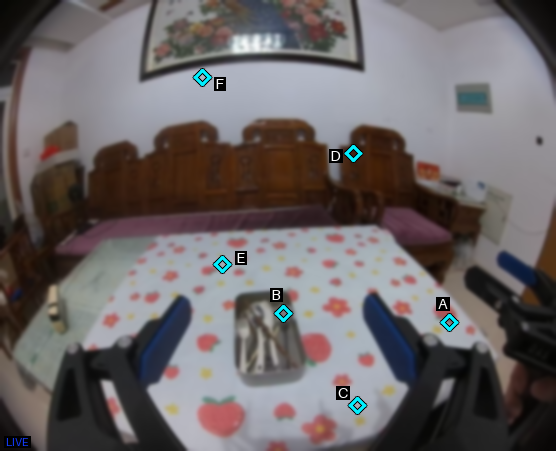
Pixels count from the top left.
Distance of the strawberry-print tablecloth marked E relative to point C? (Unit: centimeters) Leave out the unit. 56.2
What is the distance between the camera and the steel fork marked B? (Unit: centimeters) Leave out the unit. 46.2
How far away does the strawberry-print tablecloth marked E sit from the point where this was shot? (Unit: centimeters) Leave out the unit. 68.1
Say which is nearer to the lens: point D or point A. point A
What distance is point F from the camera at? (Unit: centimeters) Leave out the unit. 121.3
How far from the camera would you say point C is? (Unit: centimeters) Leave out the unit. 26.3
